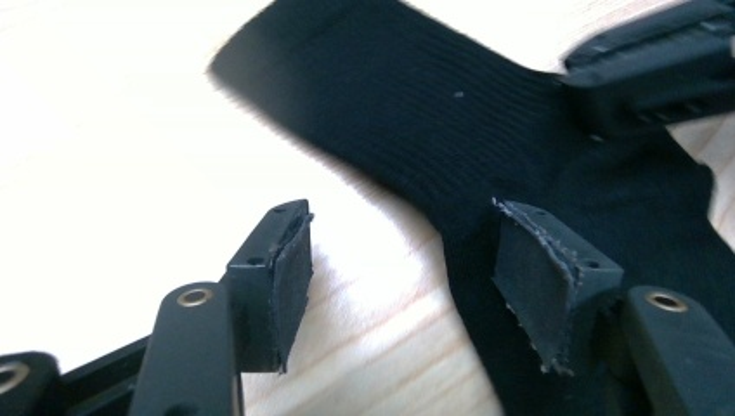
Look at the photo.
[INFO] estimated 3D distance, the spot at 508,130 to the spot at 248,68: 9.4 centimetres.
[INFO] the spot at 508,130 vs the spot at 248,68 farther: The spot at 248,68.
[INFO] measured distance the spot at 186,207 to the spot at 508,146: 9.8 centimetres.
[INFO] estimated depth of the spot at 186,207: 11.6 centimetres.
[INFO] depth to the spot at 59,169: 12.2 centimetres.
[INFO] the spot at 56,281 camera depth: 10.6 centimetres.
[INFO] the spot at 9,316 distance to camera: 10.2 centimetres.
